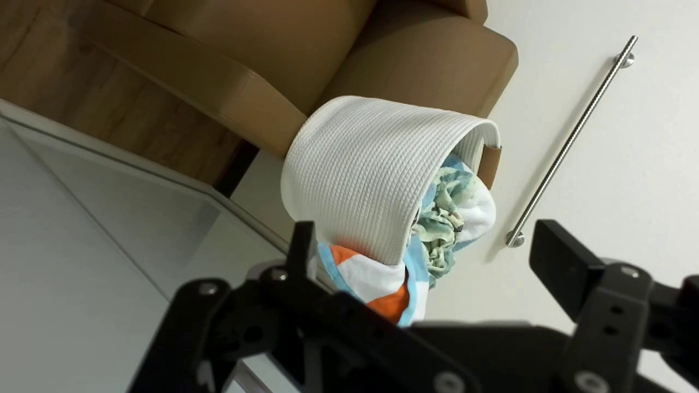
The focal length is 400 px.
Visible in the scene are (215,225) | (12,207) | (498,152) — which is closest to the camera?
(12,207)

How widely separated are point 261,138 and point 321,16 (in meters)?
0.382

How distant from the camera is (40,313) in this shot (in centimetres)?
42.8

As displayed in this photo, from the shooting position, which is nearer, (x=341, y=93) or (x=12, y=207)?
(x=12, y=207)

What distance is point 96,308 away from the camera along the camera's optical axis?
489 mm

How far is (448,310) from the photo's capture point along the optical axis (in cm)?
117.3

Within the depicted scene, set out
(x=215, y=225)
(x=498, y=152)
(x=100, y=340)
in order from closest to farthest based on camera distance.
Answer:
1. (x=100, y=340)
2. (x=498, y=152)
3. (x=215, y=225)

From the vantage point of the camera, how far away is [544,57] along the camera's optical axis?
4.016 ft

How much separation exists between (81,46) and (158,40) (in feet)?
1.176

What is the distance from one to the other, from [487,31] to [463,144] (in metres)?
0.523

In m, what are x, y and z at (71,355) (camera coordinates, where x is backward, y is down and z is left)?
(-0.400, 0.158, 0.280)

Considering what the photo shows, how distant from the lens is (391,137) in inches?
28.66

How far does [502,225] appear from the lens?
1.166 m

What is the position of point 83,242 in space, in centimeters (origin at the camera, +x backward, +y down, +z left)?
(-61.2, 6.9, 41.0)

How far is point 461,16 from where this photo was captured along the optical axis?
1.183 m

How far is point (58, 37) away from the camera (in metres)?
0.951

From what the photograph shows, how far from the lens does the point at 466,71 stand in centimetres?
112.7

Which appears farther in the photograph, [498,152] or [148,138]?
[148,138]

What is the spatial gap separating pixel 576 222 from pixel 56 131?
1396mm

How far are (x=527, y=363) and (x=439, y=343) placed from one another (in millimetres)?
19

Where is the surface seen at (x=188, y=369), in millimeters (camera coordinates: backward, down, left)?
(-81, 35, 33)

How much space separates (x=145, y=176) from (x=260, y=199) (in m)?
0.402

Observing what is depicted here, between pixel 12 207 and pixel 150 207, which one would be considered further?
pixel 150 207
